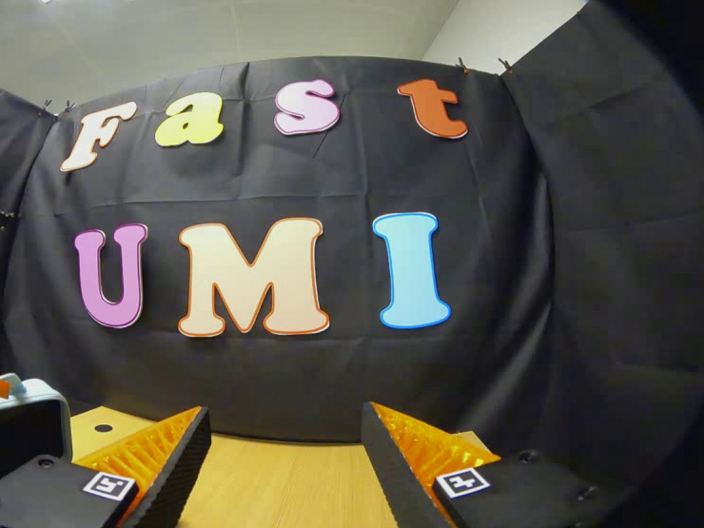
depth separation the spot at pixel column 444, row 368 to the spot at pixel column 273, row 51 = 1.12 metres
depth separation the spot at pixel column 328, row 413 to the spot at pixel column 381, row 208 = 0.11 metres
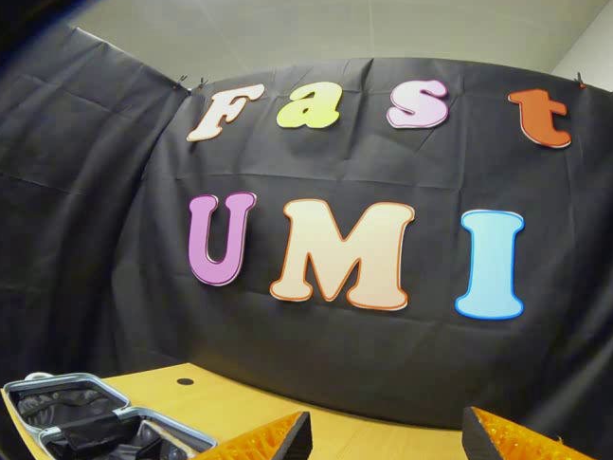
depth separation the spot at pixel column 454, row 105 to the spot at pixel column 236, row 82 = 0.45 metres
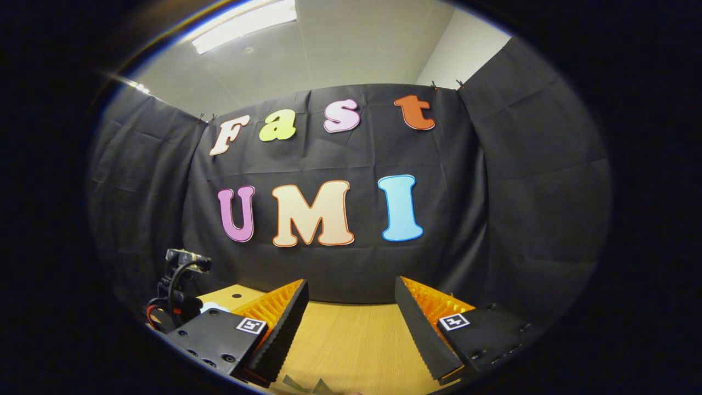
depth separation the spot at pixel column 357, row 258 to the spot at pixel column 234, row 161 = 0.14 metres
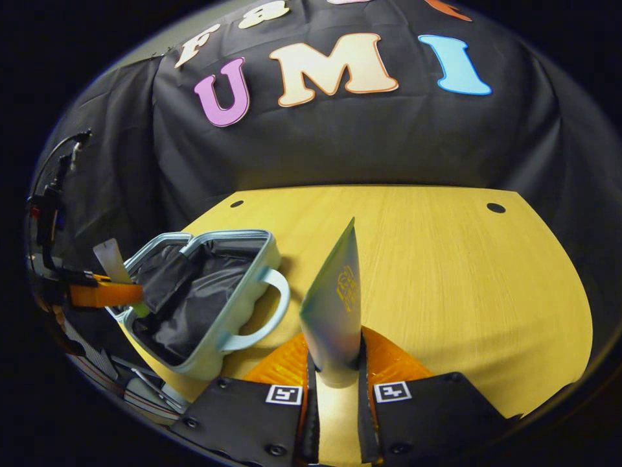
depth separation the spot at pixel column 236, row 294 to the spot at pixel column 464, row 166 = 0.22 metres
